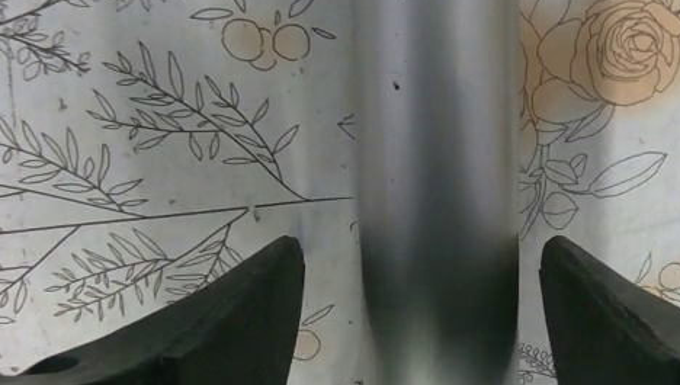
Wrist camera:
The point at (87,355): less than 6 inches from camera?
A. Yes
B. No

A. Yes

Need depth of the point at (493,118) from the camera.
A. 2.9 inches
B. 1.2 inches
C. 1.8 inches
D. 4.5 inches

D. 4.5 inches

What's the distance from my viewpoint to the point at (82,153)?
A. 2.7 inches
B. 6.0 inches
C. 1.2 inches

B. 6.0 inches

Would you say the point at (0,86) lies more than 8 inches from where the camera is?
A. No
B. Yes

A. No

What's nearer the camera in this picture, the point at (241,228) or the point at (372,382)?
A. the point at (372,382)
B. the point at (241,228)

A. the point at (372,382)

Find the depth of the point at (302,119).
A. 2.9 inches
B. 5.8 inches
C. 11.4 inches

B. 5.8 inches

